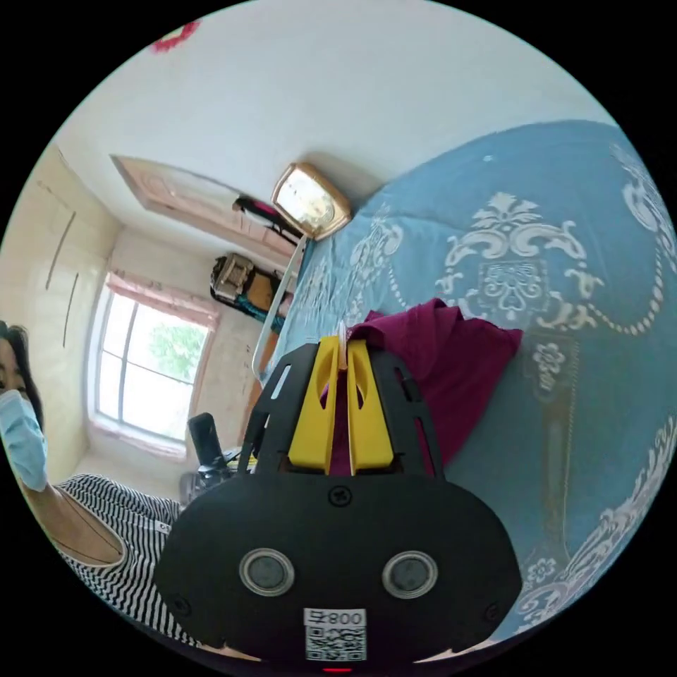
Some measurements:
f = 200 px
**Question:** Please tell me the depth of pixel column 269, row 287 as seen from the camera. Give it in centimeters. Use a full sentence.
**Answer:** In this image, the depth of pixel column 269, row 287 is roughly 356.4 cm.

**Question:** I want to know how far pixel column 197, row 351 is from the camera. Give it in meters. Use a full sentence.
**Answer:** Pixel column 197, row 351 is at a depth of 4.051 m.

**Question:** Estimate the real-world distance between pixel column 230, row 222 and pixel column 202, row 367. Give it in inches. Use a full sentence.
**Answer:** The real-world distance between pixel column 230, row 222 and pixel column 202, row 367 is approximately 134.8 in.

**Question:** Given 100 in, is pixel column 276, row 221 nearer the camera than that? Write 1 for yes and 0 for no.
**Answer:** 1

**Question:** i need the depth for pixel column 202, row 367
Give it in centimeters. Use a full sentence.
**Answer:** Seen from the camera, pixel column 202, row 367 lies at a depth of 405.1 cm.

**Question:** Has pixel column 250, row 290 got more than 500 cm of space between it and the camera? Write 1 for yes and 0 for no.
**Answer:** 0

